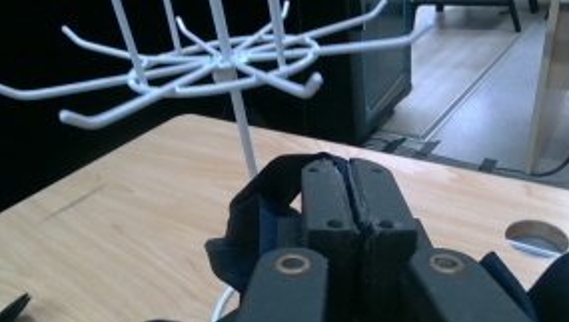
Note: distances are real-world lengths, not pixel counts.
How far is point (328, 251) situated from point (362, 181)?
2.3 centimetres

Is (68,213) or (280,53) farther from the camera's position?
(68,213)

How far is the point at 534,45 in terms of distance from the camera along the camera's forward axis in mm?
2502

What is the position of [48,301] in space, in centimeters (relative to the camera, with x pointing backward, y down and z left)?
(-39.0, 12.4, 20.8)

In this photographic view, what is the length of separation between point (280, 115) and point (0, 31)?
0.928 m

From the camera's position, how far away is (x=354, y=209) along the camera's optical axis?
8.8 cm

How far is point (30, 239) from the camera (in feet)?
1.569

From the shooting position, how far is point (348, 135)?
1674 mm

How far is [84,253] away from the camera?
17.38 inches

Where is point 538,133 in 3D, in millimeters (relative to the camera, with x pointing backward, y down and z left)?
(-1413, -95, -855)

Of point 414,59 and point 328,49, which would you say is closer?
point 328,49

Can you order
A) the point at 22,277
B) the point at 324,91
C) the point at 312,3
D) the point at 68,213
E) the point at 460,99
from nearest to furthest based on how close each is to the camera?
the point at 22,277, the point at 68,213, the point at 312,3, the point at 324,91, the point at 460,99

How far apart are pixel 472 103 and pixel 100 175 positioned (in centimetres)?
183.1

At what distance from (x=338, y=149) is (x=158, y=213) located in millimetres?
226

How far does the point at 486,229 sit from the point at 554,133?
1538 mm

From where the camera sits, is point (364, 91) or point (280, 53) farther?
point (364, 91)

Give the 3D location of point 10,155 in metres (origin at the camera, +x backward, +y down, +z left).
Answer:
(-1.045, -0.014, 0.637)

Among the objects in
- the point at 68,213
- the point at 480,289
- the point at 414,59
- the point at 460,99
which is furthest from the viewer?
the point at 414,59

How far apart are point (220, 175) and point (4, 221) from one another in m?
0.255

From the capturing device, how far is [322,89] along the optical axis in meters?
1.605

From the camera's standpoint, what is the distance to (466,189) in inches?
16.95

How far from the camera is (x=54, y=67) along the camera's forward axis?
1095mm

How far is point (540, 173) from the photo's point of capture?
147.3 cm
